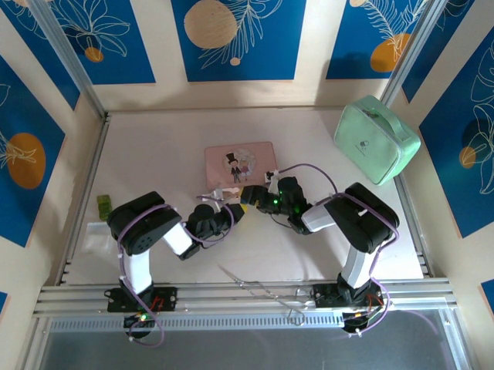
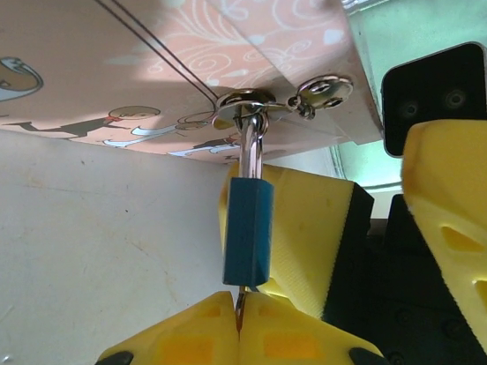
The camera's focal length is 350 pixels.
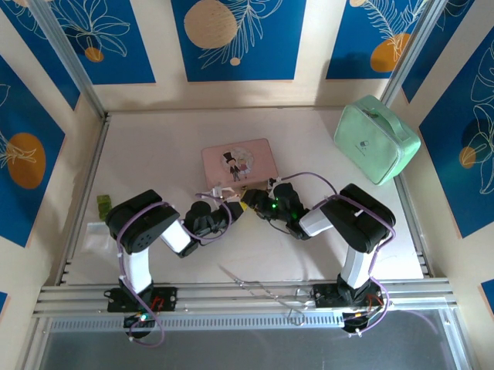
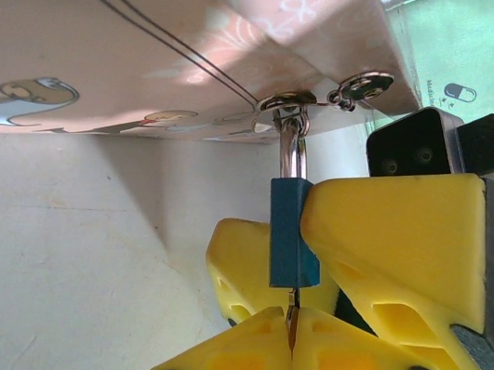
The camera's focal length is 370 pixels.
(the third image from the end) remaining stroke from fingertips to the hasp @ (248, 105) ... 2cm
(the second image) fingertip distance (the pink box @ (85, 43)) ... 7cm
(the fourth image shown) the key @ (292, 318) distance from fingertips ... 1cm
